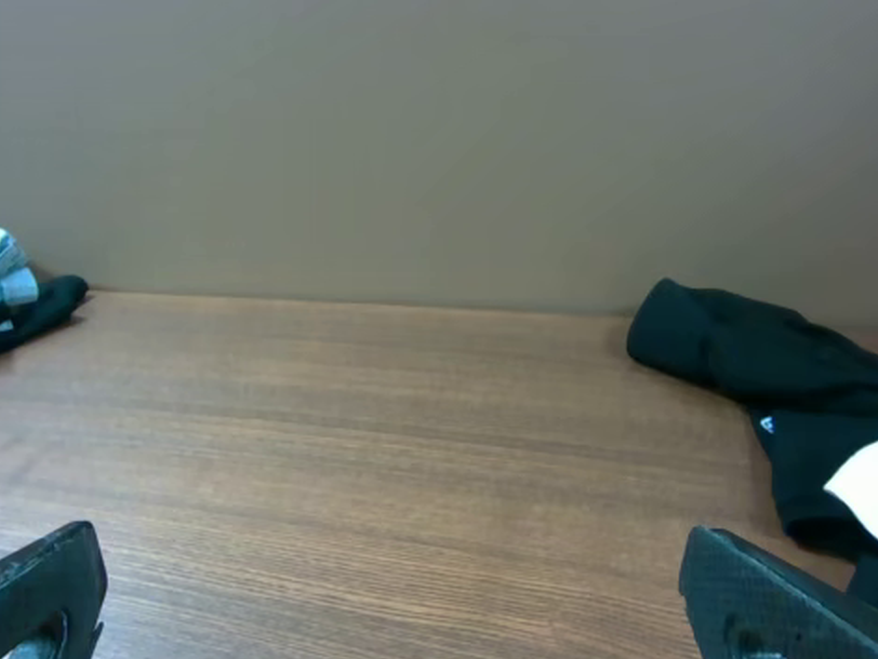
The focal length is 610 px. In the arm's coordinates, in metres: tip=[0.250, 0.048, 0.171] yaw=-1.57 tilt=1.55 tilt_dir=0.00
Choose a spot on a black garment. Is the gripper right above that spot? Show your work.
Black garment: pixel (826, 393)
Going straight down, the gripper lands: below the picture
Gap right in the picture ≈ 0.271 m
Gap up in the picture ≈ 0.271 m
Picture right, in the arm's axes = (cos(yaw), sin(yaw)) = (cos(-1.57), sin(-1.57)) = (0.001, -1.000)
Picture up, in the arm's axes = (-sin(yaw), cos(yaw)) = (1.000, 0.001)
Move = gap right × picture right + gap up × picture up = 0.271 × (0.001, -1.000) + 0.271 × (1.000, 0.001) = (0.271, -0.271) m
Goal = tip + move = (0.250, 0.048) + (0.271, -0.271) = (0.521, -0.223) m
Length of the move = √(0.271² + (-0.271)²) = 0.383 m
Lined up (within 0.02 m)? 0.383 ≥ 0.02, so no
